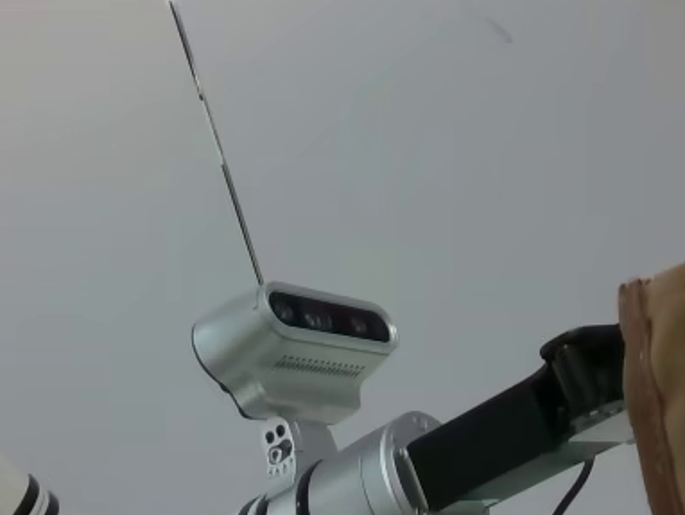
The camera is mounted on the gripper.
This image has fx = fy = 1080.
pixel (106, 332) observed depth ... 76.2 cm
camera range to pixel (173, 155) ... 78.3 cm
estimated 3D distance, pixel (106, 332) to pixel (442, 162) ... 27.5 cm
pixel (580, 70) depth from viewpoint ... 83.7 cm
